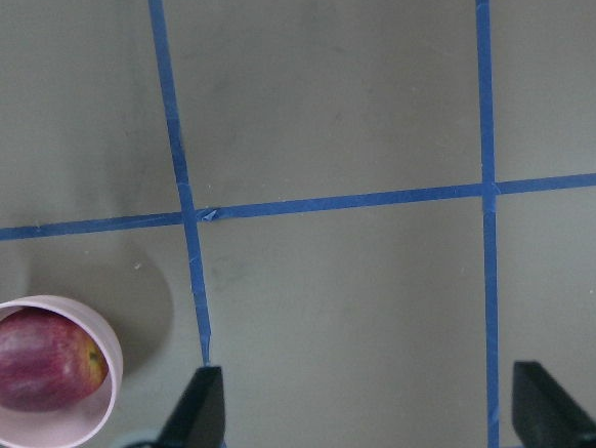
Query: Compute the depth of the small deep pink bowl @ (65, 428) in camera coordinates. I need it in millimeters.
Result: 359
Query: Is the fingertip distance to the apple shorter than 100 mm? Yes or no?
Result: no
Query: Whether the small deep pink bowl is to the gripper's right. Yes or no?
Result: no
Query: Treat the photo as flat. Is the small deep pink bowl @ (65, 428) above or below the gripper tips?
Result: below
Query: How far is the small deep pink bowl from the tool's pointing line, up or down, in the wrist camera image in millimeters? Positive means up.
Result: -132
